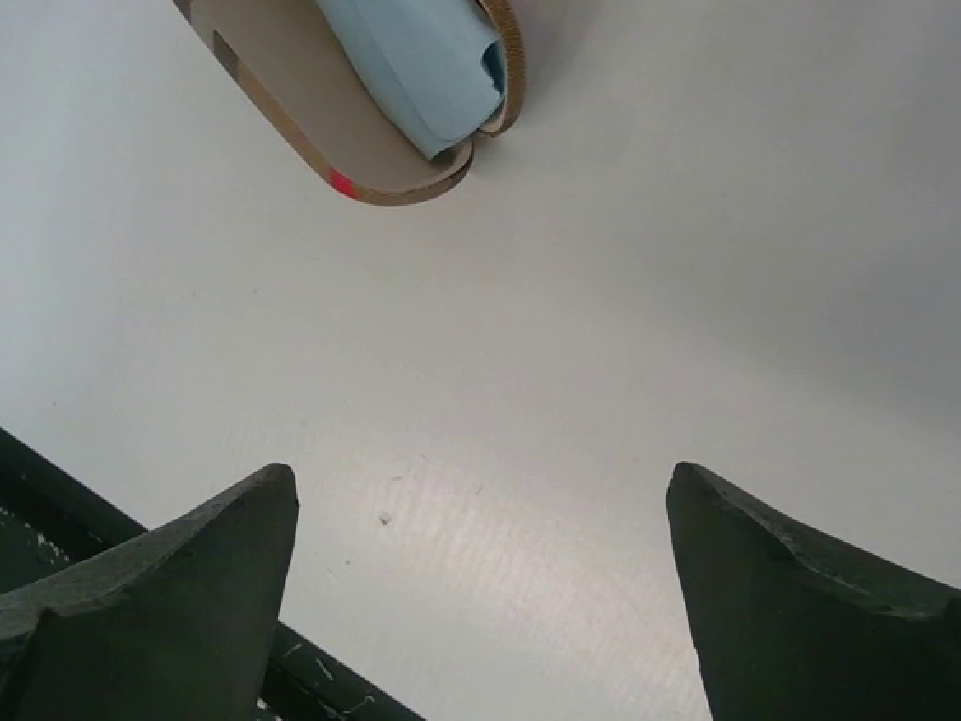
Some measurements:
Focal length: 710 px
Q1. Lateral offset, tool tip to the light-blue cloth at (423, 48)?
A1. 2.1 cm to the left

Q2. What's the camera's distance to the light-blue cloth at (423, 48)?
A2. 25.1 cm

